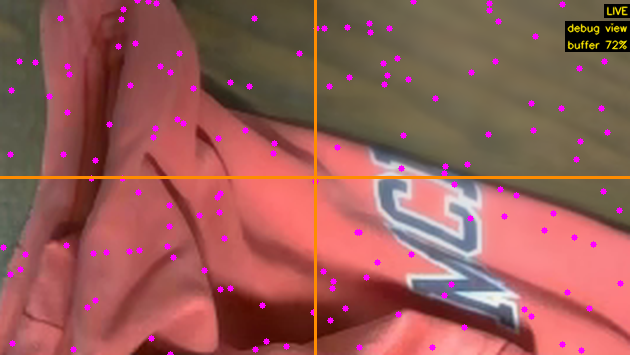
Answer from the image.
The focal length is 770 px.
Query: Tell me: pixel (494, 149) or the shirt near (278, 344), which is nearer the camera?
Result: The shirt near (278, 344)
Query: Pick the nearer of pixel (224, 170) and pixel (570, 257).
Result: Pixel (224, 170)
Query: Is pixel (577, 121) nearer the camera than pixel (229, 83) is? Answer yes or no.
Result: No
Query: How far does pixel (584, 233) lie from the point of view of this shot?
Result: Roughly 0.30 m
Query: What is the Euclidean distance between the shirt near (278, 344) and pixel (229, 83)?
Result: Roughly 0.09 m
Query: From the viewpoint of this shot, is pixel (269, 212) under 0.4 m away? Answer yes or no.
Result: Yes
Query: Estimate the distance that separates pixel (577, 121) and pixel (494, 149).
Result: Roughly 0.04 m
